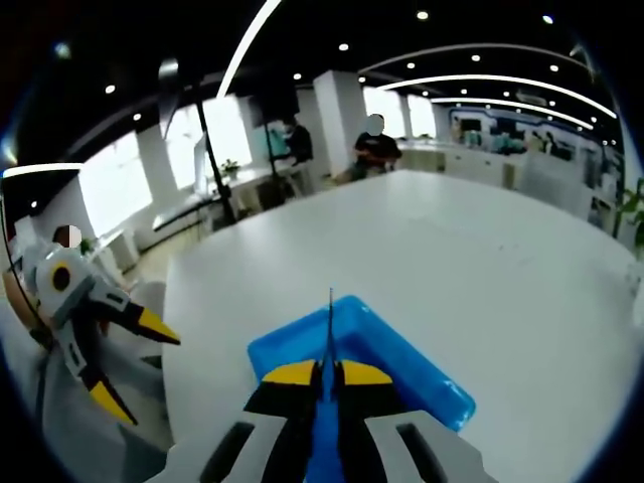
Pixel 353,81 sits 306.2 cm from the camera.
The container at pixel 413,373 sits 15.3 cm from the camera.
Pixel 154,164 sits 268.6 cm from the camera.
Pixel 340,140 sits 360.7 cm from the camera.
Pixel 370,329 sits 20.1 cm from the camera.
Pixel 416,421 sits 4.7 cm from the camera.
